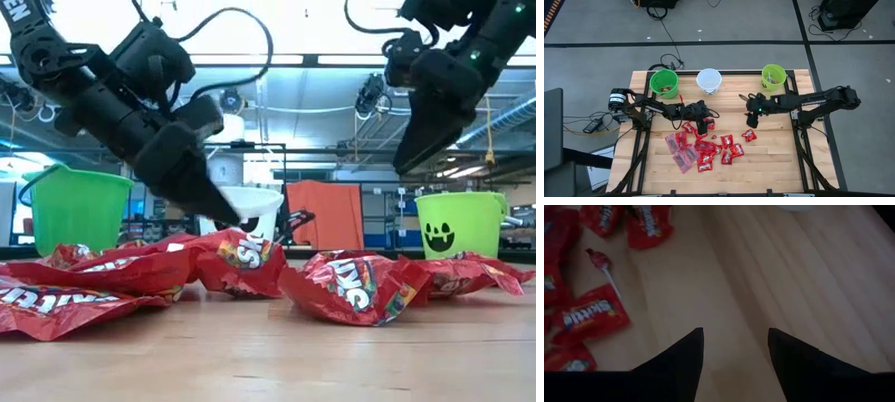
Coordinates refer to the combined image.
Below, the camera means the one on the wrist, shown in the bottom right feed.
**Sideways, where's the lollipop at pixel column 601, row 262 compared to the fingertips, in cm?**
17 cm to the left.

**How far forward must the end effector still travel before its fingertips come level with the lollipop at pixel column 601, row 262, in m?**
Around 0.15 m.

